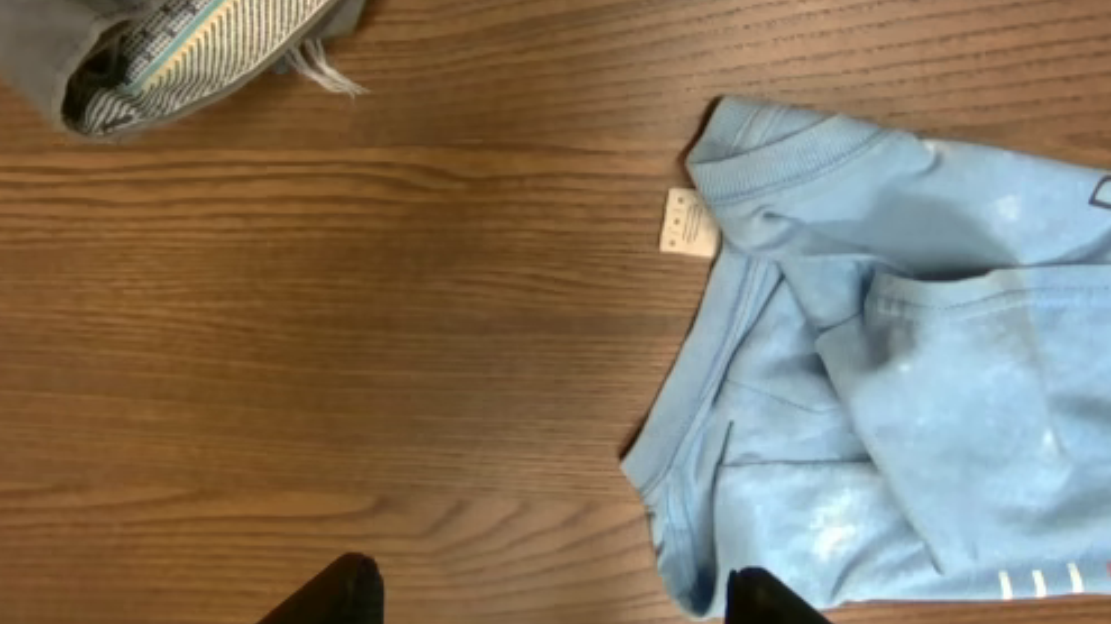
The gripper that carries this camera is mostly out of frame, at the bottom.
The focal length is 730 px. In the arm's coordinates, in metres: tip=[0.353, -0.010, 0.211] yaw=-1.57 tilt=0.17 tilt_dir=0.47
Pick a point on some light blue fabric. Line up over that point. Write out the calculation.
Light blue fabric: at (961, 416)
Going straight down, the gripper lands at: (597, 261)
Gap right in the picture ≈ 0.139 m
Gap up in the picture ≈ -0.048 m
Picture right, in the arm's axes = (cos(yaw), sin(yaw)) = (cos(-1.57), sin(-1.57)) = (0.001, -1.000)
Picture up, in the arm's axes = (-sin(yaw), cos(yaw)) = (1.000, 0.001)
Move = gap right × picture right + gap up × picture up = 0.139 × (0.001, -1.000) + (-0.048) × (1.000, 0.001) = (-0.048, -0.139) m
New position = tip + move = (0.353, -0.010) + (-0.048, -0.139) = (0.305, -0.149) m
Length of the move = √((-0.048)² + (-0.139)²) = 0.147 m
Already lined up (within 0.02 m)? 0.147 ≥ 0.02, so no
